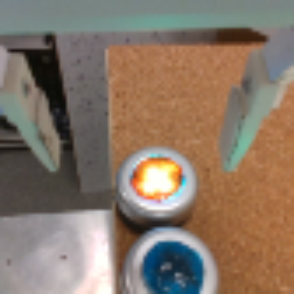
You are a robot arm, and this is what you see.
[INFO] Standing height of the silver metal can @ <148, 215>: 4 centimeters
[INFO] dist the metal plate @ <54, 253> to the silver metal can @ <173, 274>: 54 centimeters
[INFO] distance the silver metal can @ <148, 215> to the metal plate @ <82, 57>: 96 centimeters
